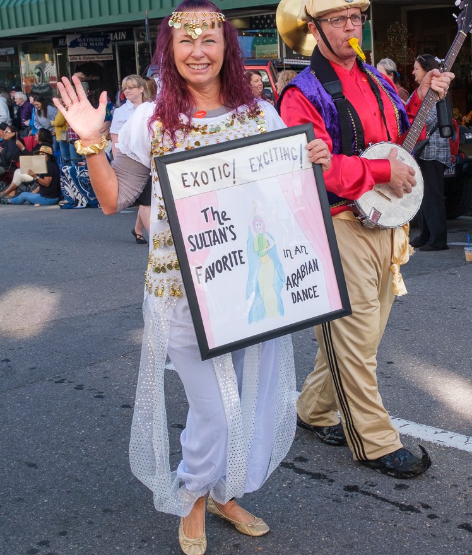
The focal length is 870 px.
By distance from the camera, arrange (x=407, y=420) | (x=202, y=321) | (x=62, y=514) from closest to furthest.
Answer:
(x=202, y=321)
(x=62, y=514)
(x=407, y=420)

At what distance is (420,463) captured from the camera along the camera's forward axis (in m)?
3.76

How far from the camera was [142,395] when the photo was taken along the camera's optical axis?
322 cm

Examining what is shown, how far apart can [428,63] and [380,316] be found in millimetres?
4441

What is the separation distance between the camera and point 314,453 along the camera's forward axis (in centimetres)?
407

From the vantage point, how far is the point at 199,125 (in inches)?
121

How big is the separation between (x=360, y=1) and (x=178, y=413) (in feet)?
7.53

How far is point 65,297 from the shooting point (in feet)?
24.1

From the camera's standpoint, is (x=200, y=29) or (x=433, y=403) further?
(x=433, y=403)

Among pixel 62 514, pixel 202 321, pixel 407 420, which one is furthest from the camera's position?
pixel 407 420

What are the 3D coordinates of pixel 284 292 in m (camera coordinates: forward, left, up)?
(3.11, -0.17, -0.05)

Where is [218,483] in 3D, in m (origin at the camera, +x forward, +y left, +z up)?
(3.25, 0.07, -0.76)

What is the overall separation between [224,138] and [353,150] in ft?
2.54

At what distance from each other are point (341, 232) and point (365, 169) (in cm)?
33

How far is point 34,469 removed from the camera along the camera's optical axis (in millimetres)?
4059

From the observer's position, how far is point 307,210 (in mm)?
3139

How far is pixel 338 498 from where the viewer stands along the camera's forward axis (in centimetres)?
362

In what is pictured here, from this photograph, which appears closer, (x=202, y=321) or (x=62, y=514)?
(x=202, y=321)

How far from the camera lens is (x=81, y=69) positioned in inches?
817

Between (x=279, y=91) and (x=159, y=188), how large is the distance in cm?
860

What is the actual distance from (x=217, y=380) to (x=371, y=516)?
0.91m

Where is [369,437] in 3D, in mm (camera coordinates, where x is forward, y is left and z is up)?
(3762, -574, -688)

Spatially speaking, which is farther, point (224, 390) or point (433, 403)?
point (433, 403)
